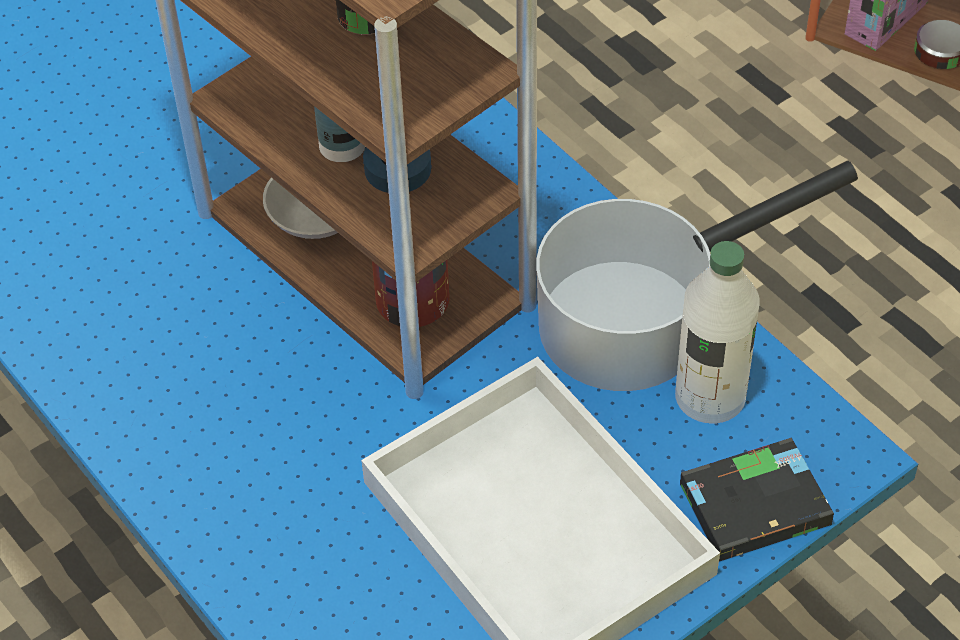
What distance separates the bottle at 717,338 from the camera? Roughly 1.80 m
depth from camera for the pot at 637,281 Roughly 2.02 m
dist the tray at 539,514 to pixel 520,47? Roughly 0.44 m
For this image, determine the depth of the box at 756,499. Roughly 1.83 m
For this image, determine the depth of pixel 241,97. Roughly 1.96 m
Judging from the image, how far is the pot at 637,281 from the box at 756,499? Roughly 0.29 m
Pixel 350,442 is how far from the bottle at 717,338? Roughly 0.37 m
